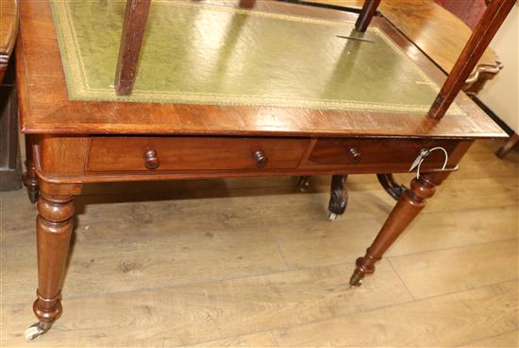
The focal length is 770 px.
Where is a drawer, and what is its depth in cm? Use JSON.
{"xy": [193, 153], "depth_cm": 198.5}
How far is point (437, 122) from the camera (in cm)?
224.7
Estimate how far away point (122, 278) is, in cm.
256.0
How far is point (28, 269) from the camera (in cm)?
248.3
